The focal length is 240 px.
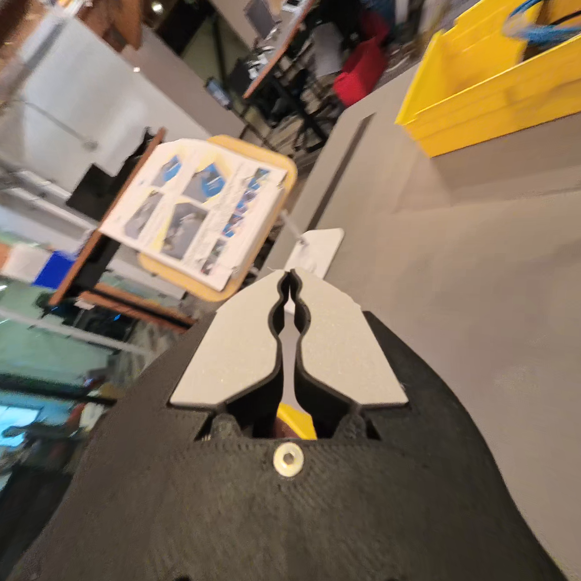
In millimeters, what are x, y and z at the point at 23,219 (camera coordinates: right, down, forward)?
(-3135, -829, 2859)

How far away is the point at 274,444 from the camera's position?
0.052 metres

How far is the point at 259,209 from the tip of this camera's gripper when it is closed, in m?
0.386

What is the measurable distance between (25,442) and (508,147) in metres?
6.858

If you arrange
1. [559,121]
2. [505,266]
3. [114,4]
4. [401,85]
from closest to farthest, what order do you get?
[505,266]
[559,121]
[401,85]
[114,4]

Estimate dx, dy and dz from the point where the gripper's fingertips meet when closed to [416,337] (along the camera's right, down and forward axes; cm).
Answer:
(17.4, 7.5, 19.4)

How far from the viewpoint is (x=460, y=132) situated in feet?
1.283

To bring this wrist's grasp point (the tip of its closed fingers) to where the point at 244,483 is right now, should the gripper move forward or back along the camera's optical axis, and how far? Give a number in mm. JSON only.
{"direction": "back", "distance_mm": 97}

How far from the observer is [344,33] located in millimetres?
2506

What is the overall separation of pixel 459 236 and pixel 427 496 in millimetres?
400

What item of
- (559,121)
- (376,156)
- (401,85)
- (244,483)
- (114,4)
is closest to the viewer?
(244,483)

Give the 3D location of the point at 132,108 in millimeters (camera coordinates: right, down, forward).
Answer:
(-2424, -2785, 3736)

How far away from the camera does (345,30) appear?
2.490 meters

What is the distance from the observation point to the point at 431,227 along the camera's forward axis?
0.397 m

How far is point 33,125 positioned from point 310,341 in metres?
5.139

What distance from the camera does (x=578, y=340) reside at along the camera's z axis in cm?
22.8

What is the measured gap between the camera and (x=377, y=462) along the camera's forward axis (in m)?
0.049

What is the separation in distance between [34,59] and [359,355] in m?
5.263

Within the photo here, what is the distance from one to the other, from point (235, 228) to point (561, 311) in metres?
0.478

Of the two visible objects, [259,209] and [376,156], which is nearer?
[259,209]

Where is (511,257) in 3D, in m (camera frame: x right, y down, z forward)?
(0.268, -0.040, 0.296)

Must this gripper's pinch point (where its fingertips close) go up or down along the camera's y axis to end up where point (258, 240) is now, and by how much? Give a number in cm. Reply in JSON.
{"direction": "up", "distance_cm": 8.8}

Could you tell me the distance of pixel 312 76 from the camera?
3.674m

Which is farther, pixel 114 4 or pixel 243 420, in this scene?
pixel 114 4

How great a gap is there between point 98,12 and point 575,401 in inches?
298.29

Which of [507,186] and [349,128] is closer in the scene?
[507,186]

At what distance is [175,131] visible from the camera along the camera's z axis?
406.1cm
